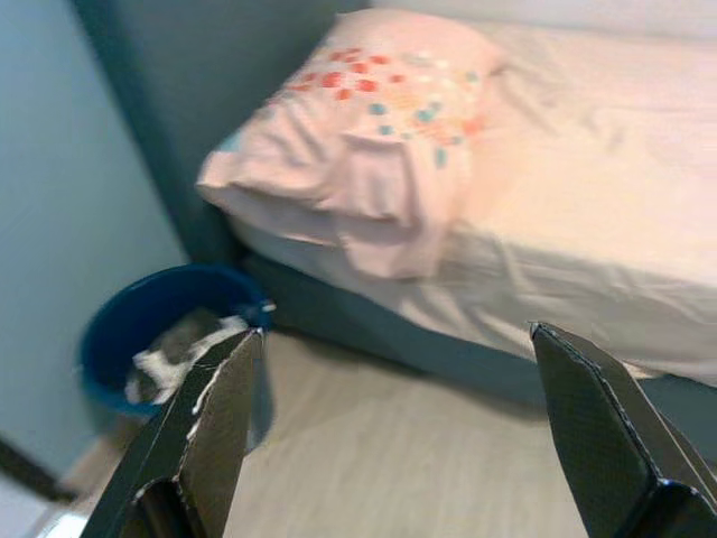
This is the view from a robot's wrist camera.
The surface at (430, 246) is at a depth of sixty-five centimetres.
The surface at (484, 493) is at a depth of eighty-five centimetres.
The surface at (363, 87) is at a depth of seventy-one centimetres.
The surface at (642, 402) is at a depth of eight centimetres.
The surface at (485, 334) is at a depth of seventy-four centimetres.
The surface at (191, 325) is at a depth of ninety-two centimetres.
